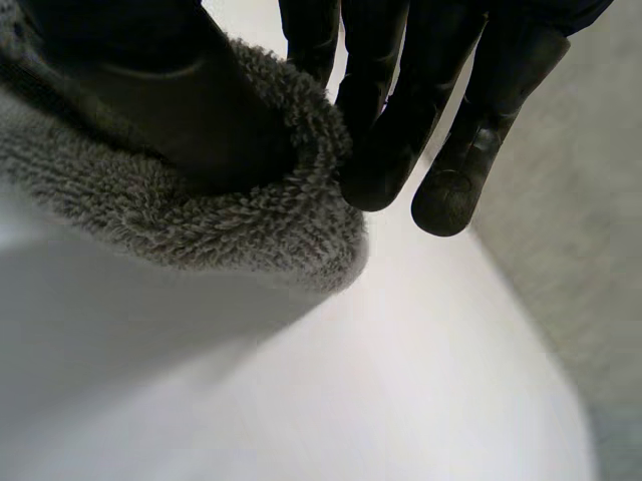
point (565, 248) depth (cm): 59.1
nearer to lens (point (244, 459) / point (412, 252)): point (244, 459)
estimated 3D distance, point (600, 429) to point (488, 456) (cm): 45.0
depth to point (122, 307) (cm): 17.0
point (506, 385)-to-point (600, 429) depth gap (cm): 20.1
